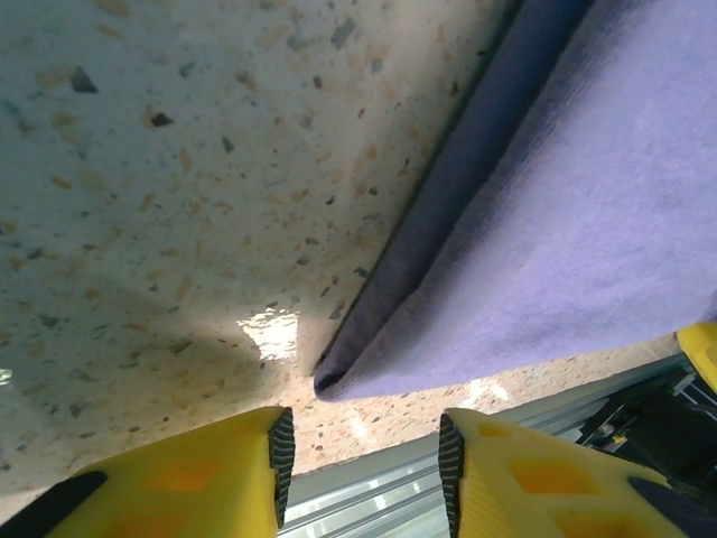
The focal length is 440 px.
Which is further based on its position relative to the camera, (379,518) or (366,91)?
(379,518)

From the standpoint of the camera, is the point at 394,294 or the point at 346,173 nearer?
the point at 346,173

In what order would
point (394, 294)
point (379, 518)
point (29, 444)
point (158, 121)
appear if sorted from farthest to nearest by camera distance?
point (379, 518), point (394, 294), point (29, 444), point (158, 121)

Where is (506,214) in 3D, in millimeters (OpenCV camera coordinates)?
(29, -11, 86)

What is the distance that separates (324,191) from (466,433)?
0.158 feet

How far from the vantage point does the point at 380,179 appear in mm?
74

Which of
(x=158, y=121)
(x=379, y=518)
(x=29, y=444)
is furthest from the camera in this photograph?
(x=379, y=518)

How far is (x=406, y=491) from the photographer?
20.9 cm

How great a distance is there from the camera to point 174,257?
6.3 centimetres

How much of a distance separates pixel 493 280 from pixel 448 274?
0.054 feet

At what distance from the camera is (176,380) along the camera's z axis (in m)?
0.080

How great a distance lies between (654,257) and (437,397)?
9.2 cm

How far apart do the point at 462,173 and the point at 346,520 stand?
6.69 inches

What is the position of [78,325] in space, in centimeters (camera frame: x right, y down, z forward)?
(-4.0, 0.8, 6.2)

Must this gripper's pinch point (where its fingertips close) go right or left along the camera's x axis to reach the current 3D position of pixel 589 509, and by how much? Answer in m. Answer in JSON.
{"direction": "right", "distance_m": 0.029}

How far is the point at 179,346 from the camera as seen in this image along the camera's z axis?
0.245 feet

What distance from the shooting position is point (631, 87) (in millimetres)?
81

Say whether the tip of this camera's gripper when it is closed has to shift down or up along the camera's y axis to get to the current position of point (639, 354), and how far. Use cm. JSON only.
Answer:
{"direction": "down", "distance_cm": 2.6}

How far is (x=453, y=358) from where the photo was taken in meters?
0.127

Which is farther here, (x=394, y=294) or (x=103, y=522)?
(x=394, y=294)

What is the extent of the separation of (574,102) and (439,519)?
281 millimetres

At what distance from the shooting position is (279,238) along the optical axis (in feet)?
0.234

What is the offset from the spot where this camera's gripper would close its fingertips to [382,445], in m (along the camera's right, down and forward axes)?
(0.007, 0.029, 0.062)

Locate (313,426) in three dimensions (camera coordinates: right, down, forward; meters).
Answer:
(-0.012, 0.043, 0.119)

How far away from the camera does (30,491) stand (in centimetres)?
7.8

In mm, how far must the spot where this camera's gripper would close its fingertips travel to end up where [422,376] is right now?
34
